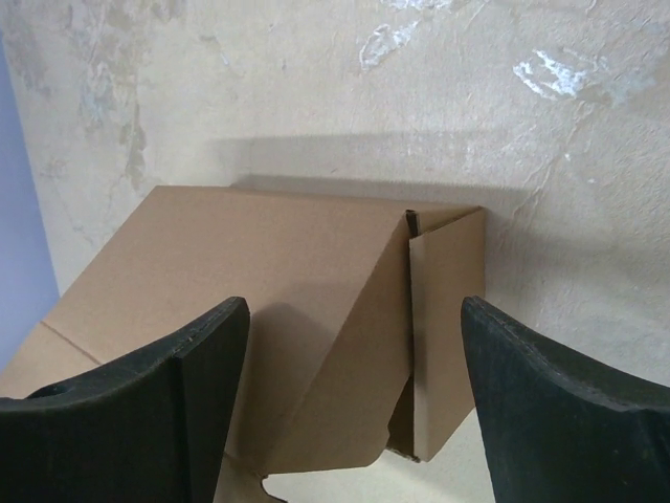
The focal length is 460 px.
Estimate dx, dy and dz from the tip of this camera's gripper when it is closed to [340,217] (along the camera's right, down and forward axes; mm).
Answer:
(-4, -30, 15)

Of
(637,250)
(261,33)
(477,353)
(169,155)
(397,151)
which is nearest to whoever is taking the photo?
(477,353)

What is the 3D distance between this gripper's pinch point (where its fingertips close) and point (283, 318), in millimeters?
23

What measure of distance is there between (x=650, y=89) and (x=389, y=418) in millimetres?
138

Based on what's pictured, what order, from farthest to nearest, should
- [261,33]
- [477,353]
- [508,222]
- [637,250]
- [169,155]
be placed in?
[169,155]
[261,33]
[508,222]
[637,250]
[477,353]

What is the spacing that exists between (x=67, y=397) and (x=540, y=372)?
0.081 meters

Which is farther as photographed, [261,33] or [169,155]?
[169,155]

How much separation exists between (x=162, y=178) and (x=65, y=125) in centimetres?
18.8

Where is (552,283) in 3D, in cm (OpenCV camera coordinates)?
(8.4, 1.2, 17.2)

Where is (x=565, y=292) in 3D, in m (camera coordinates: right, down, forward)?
(0.089, 0.016, 0.169)

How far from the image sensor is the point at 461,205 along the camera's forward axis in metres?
0.179

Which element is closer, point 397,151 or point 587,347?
point 587,347

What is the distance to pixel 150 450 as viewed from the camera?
8.2cm

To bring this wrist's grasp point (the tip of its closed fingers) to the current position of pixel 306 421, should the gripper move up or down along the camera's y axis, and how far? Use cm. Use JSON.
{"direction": "down", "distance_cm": 3.2}

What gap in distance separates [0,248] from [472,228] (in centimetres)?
65.7

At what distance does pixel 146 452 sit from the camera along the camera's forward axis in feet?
0.262

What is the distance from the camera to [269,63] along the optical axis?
0.249 m

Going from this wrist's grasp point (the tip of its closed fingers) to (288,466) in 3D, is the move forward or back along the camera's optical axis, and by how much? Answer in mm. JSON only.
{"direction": "back", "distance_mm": 19}

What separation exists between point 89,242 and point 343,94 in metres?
0.390

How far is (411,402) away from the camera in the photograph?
16.6cm

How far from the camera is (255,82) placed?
260mm

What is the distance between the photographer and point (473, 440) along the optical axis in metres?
0.215

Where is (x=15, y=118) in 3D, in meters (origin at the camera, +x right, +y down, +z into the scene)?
(-0.404, -0.167, 0.593)

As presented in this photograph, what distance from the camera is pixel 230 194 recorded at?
216mm

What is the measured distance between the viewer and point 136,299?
0.201 meters

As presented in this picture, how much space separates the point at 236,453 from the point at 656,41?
0.175 m

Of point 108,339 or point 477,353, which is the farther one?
point 108,339
